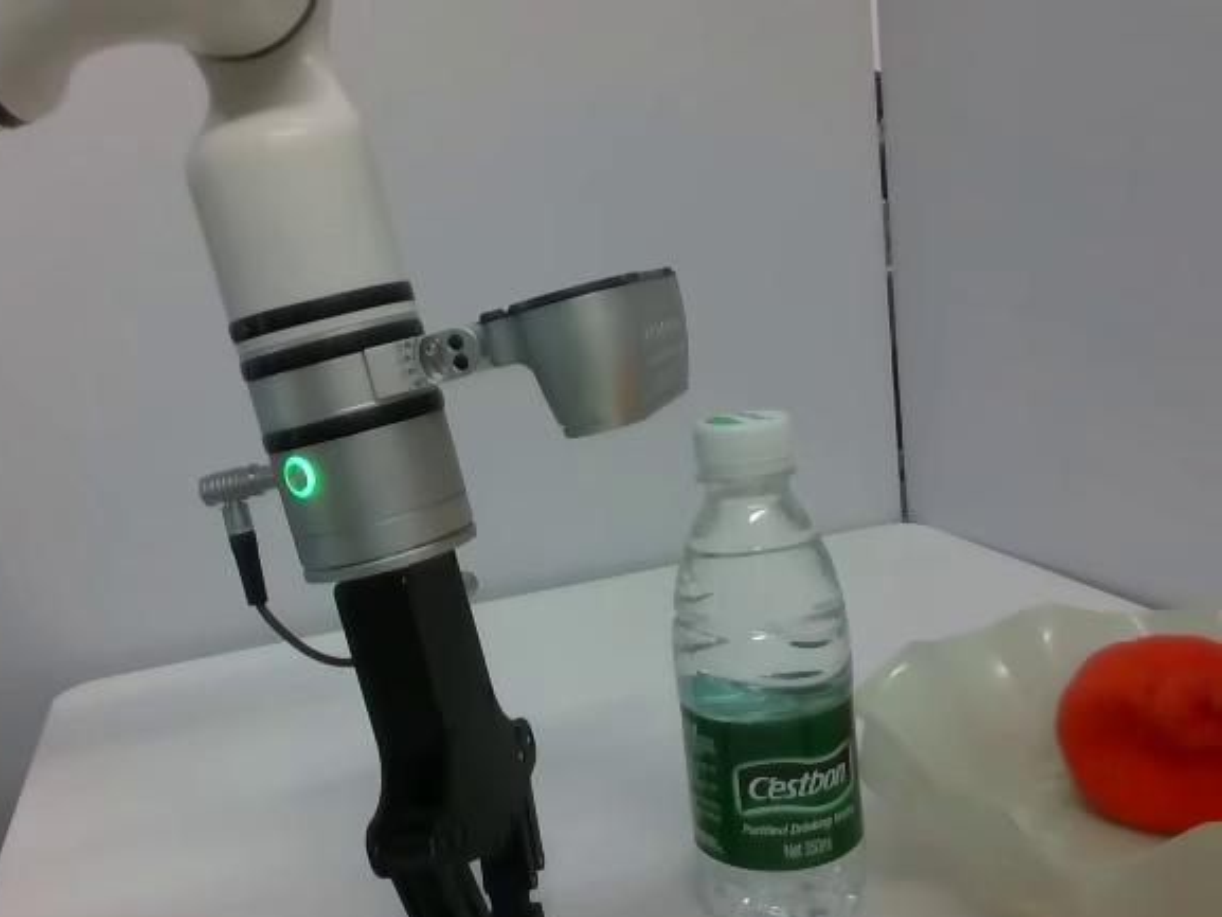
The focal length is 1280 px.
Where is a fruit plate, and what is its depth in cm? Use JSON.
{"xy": [960, 752], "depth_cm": 52.0}
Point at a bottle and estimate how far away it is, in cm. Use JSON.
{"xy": [759, 634], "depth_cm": 42.0}
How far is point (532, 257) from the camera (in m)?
0.852
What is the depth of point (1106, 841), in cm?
47.7
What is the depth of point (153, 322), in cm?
80.6
